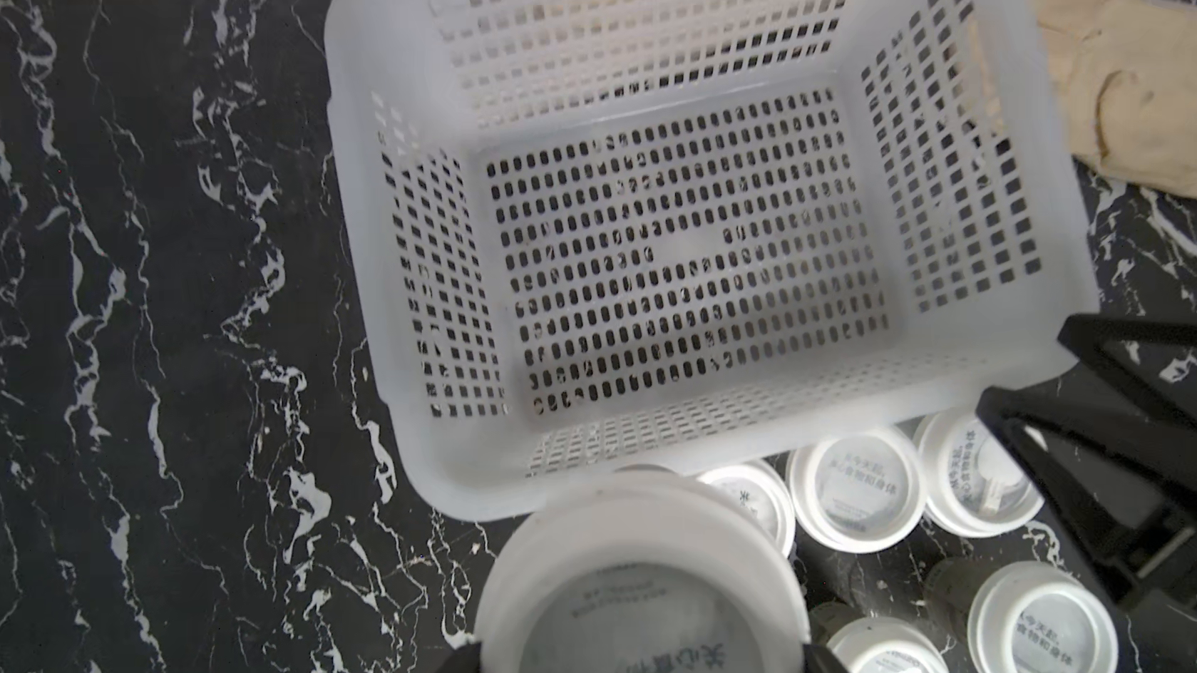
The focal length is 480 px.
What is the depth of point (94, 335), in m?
0.33
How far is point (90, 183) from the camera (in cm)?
33.2
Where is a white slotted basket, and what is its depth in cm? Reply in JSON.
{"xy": [719, 221], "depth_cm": 33.0}
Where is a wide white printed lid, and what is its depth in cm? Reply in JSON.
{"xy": [857, 491], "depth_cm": 26.2}
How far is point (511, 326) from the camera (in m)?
0.32
